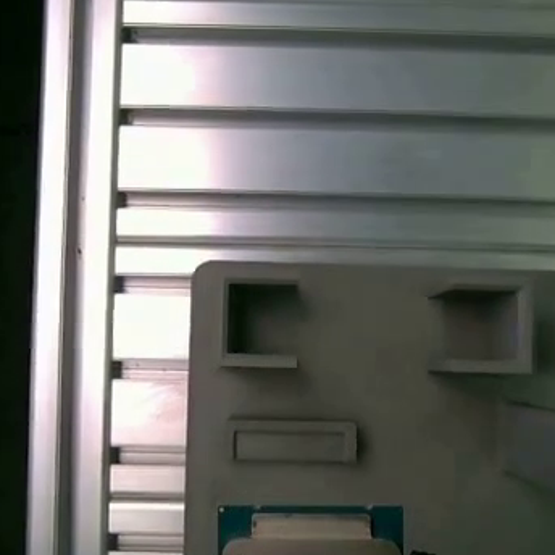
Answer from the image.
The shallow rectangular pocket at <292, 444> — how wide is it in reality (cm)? Best guess: 1.8 cm.
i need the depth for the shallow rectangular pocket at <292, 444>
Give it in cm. Looks like 28.1 cm.
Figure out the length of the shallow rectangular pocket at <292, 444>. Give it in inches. It measures roughly 2.1 in.
